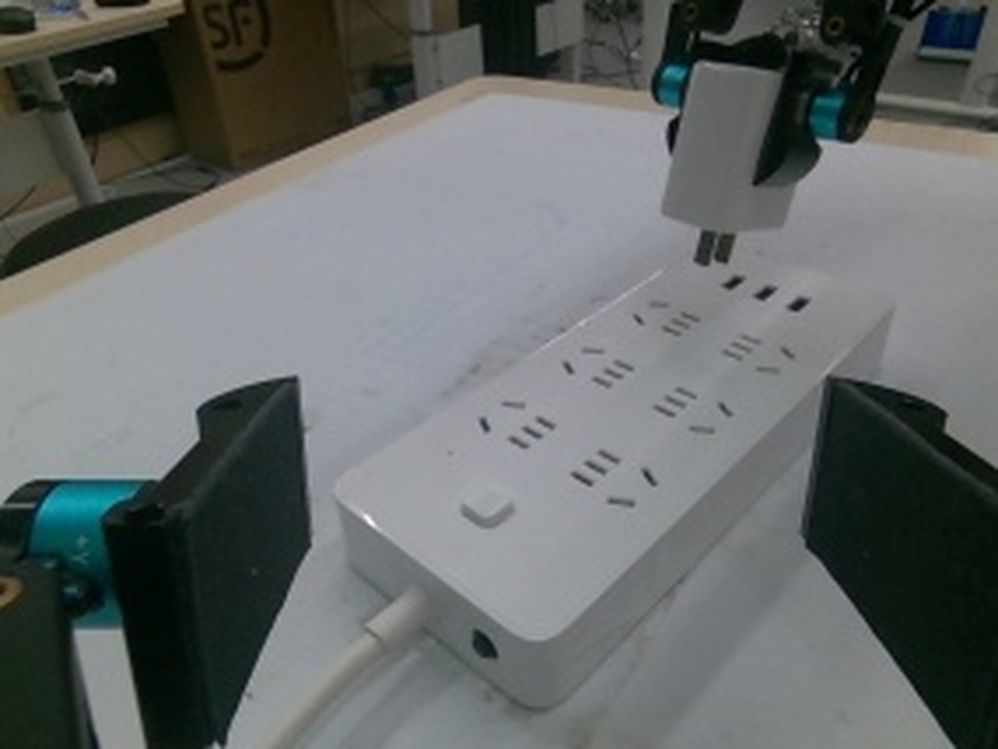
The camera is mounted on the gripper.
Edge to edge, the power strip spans 0.09 meters.
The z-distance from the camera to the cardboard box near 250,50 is 2.37 meters.
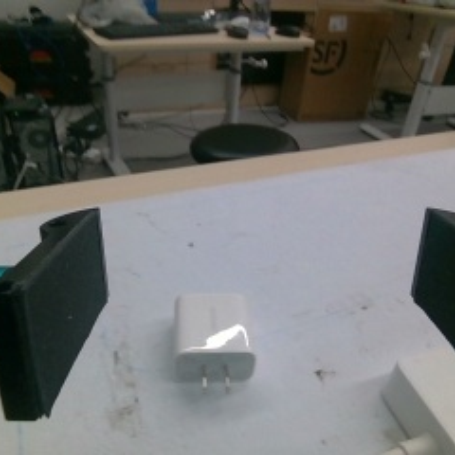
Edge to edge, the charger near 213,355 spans 0.04 meters.
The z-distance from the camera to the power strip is 0.21 meters.
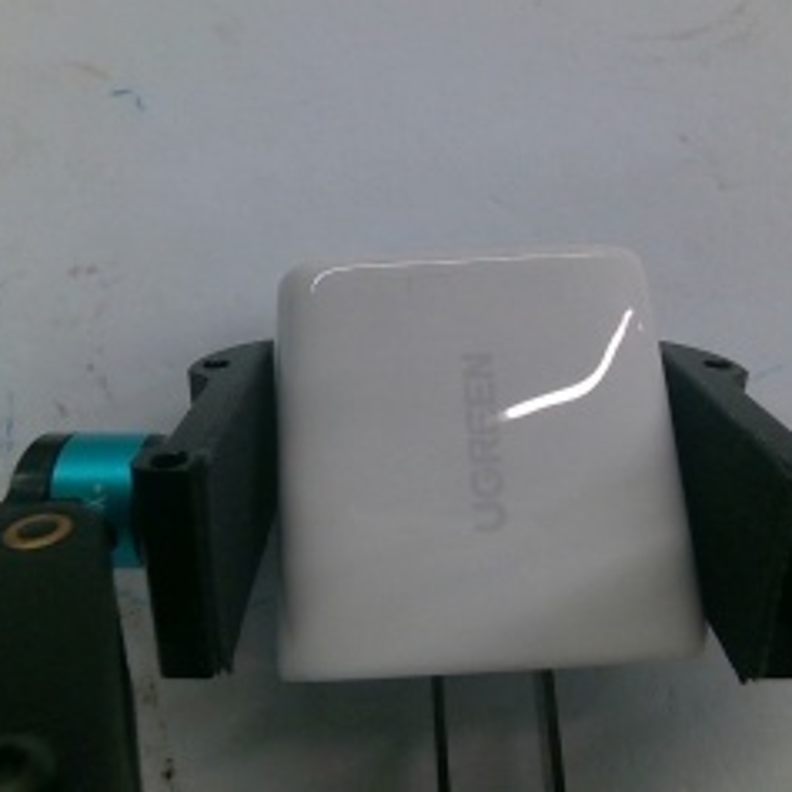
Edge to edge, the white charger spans 0.04 meters.
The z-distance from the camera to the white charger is 0.08 meters.
